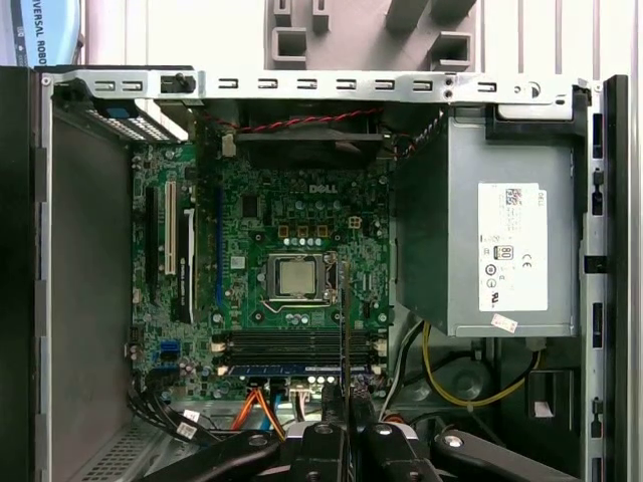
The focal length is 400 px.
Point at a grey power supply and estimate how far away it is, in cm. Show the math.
Position in the image: (503, 241)
Edge pixels: (486, 127), (486, 335)
Span in pixels = 335 − 127 = 208 px
Actual span ≈ 12.6 cm
Distance from the camera = focal length × actual span ÷ span in pixels = 400 × 12.6 ÷ 208 = 24.2 cm
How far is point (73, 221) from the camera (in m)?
0.28
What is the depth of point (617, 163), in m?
0.23
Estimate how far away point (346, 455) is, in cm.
11.0
